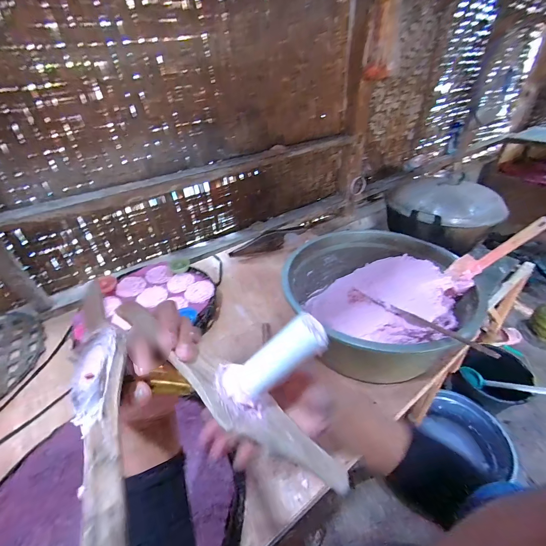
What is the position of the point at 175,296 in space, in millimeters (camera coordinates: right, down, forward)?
(-266, 64, 764)

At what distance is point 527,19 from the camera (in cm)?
143.1

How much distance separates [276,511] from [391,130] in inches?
60.83

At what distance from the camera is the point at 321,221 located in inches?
58.01

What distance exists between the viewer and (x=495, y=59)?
1.41m

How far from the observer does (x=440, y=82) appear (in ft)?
4.52

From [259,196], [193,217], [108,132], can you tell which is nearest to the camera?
[108,132]

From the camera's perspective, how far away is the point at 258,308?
797 millimetres

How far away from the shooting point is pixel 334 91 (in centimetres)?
107.0

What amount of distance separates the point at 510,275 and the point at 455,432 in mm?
719

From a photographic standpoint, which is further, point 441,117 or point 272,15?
point 441,117

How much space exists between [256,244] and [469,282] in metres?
0.62

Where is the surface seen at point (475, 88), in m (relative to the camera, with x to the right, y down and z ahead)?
(1.043, -0.947, 1.443)

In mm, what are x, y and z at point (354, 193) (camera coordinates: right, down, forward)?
(389, -379, 1332)

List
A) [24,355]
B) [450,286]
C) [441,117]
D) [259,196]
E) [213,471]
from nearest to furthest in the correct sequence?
[213,471]
[450,286]
[24,355]
[259,196]
[441,117]

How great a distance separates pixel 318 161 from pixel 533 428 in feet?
4.67

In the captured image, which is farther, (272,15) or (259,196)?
(259,196)

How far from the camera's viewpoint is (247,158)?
40.40 inches

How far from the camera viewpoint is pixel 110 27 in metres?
0.72

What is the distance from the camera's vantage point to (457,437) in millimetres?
1202

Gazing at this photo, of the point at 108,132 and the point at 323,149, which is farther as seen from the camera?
the point at 323,149

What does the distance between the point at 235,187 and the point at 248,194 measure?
0.07 m

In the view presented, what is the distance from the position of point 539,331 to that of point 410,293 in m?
1.43
